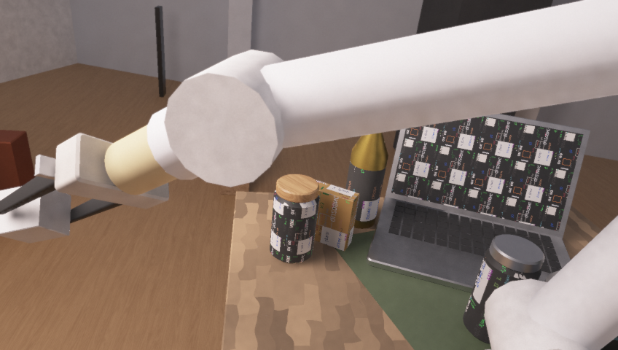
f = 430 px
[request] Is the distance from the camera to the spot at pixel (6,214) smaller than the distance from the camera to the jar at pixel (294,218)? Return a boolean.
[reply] True
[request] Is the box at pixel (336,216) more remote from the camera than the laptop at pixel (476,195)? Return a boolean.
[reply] False
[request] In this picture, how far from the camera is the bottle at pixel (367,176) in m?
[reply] I'd estimate 0.681 m.
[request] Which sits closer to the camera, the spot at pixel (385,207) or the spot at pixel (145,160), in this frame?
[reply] The spot at pixel (145,160) is the nearer one.
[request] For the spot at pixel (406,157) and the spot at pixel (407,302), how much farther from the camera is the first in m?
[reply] 0.222 m, approximately.
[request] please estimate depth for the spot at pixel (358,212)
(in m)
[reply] Close to 0.711 m.
